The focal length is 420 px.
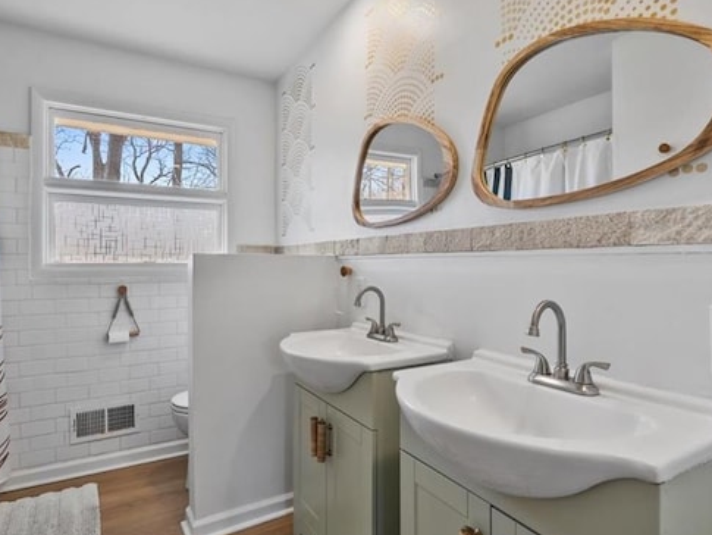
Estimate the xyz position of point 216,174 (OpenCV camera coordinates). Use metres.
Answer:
(-1.00, -0.67, 2.92)

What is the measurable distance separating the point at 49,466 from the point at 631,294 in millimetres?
2933

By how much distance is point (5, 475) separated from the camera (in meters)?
2.18

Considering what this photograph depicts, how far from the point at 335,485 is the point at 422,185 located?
120 centimetres

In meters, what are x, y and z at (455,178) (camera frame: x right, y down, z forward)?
(0.37, -0.33, 1.56)

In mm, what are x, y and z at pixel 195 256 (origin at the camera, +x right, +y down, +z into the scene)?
(-715, -51, 1832)

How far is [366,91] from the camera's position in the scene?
207 centimetres

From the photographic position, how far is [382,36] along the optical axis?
1.95m

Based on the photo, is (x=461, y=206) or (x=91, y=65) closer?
(x=461, y=206)

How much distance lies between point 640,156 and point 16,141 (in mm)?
2919

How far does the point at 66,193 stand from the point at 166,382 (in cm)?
132

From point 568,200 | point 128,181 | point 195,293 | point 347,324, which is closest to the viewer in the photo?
point 568,200

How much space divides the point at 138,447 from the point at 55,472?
431 mm

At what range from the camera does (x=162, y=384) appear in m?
2.66

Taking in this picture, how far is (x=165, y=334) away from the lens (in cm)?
267

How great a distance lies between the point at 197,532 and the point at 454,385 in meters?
1.41

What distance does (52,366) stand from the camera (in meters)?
2.36

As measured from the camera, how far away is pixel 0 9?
84.0 inches

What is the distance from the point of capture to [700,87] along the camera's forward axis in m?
0.92

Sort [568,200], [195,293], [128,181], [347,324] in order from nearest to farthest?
[568,200], [195,293], [347,324], [128,181]

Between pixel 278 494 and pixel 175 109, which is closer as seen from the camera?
pixel 278 494

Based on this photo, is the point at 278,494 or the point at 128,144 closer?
the point at 278,494

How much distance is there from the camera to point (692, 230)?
937 mm
